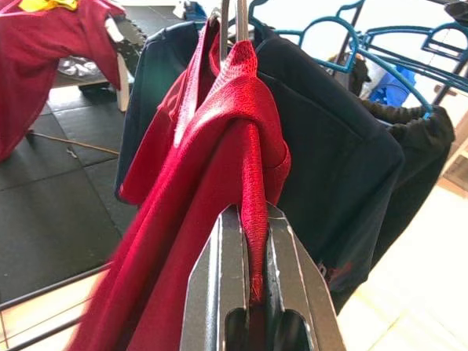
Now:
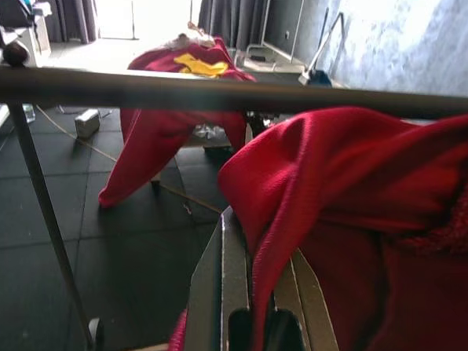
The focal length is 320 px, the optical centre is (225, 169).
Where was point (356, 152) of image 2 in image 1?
moved
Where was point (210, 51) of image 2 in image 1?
out of view
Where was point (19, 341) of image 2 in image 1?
out of view
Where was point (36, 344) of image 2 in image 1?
out of view
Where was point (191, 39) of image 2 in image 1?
out of view
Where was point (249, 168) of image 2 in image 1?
on the gripper
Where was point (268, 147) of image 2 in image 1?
on the gripper
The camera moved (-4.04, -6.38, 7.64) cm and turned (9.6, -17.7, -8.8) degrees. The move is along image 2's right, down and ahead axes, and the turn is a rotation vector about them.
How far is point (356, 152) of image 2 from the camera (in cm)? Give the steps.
Same point in image 1: it moved, so can't triangulate
Depth ≈ 8.8 cm
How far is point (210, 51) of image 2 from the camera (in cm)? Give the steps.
Same point in image 1: out of view, so can't triangulate
Depth ≈ 133.9 cm
